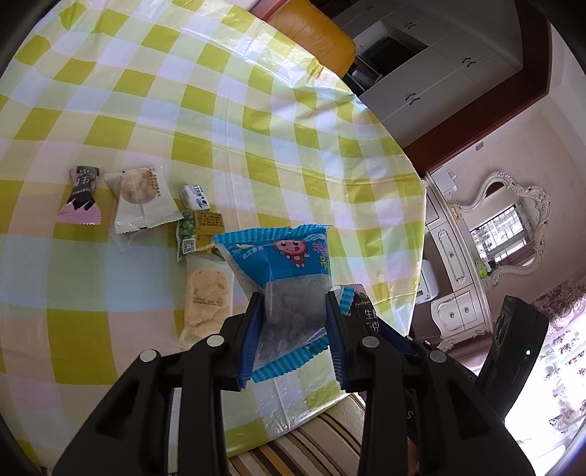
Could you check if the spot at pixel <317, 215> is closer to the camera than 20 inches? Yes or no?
yes
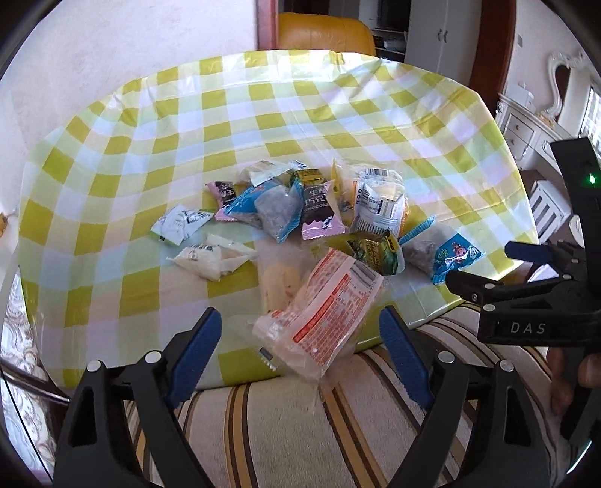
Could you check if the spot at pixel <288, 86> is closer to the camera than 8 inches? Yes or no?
no
